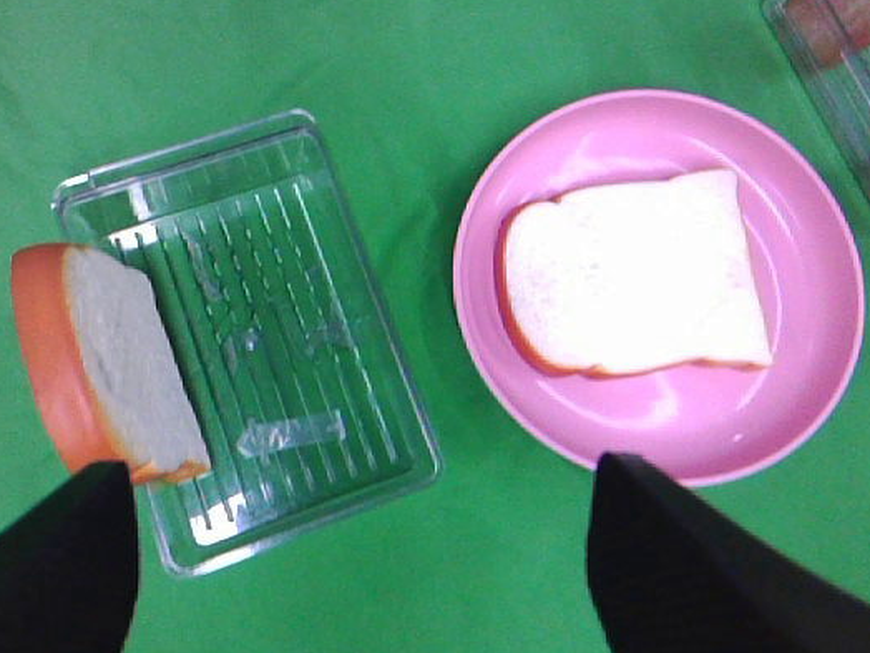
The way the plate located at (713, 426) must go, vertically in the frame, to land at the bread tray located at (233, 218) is up.
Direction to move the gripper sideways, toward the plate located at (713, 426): right.
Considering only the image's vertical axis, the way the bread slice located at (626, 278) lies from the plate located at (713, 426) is up.
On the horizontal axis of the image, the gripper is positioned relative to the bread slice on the left.
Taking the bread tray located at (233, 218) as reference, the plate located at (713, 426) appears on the right side in the photo.
